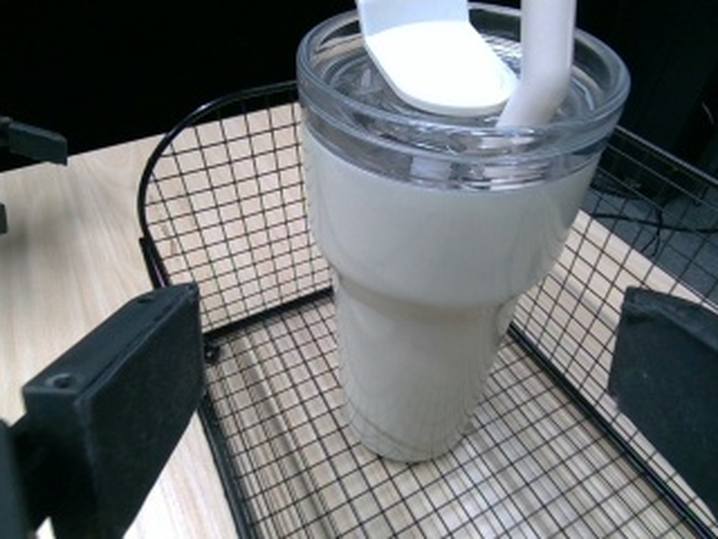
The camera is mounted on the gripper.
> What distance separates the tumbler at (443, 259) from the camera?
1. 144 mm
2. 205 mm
1
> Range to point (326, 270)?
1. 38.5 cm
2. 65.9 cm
1
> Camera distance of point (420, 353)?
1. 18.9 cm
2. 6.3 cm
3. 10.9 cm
1
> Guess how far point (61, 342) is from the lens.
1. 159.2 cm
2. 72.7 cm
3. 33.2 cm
3
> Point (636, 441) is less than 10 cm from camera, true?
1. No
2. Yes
1
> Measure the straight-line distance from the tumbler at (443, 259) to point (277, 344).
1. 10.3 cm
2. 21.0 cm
2
